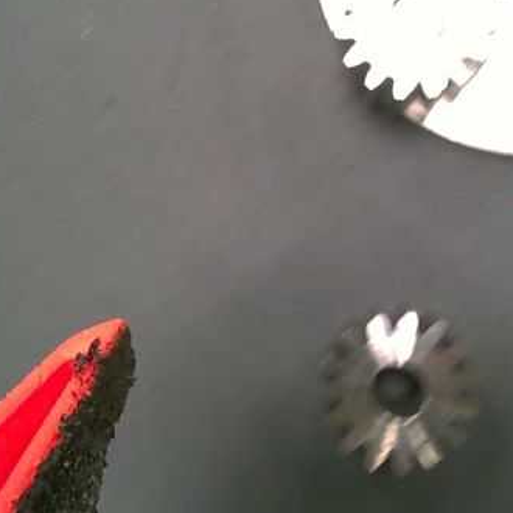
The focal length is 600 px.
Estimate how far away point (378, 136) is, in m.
0.184
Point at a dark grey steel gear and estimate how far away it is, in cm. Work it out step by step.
Location: (403, 406)
Edges: (381, 315), (416, 465)
Apparent size = √((416 - 381)² + (465 - 315)²) = 154 px
True size ≈ 4.7 cm
Distance from the camera = focal length × true size / apparent size = 600 × 4.7 / 154 = 18.3 cm
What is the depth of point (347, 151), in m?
0.184
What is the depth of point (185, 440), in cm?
18.1
